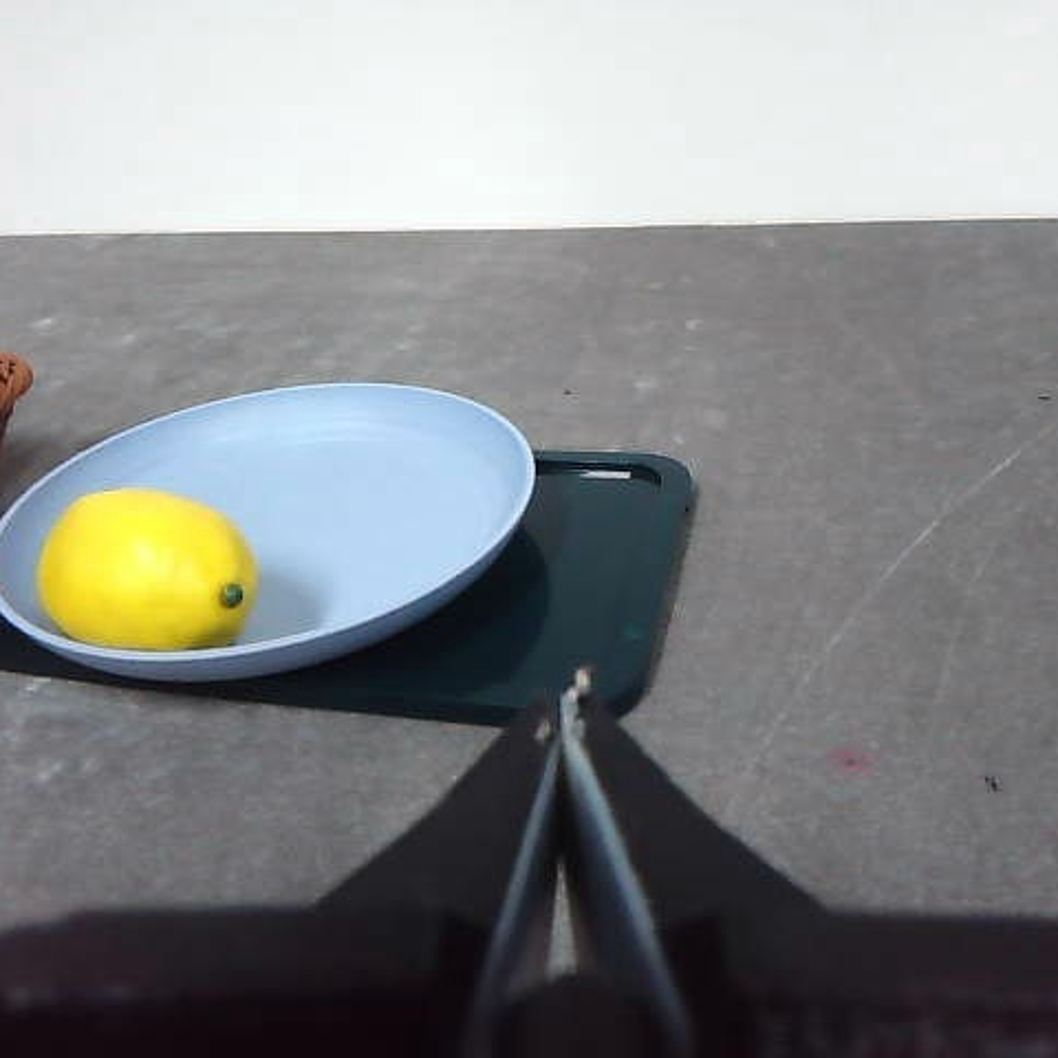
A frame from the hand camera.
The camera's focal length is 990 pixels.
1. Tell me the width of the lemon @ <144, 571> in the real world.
6.6 centimetres
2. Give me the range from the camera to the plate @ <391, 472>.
42.3 centimetres
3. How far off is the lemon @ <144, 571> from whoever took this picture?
30.1 centimetres
